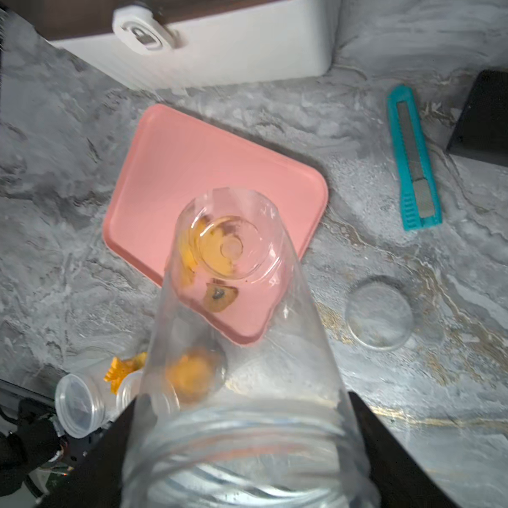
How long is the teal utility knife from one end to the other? Roughly 5.6 inches at its longest.
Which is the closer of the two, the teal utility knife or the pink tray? The closer one is the teal utility knife.
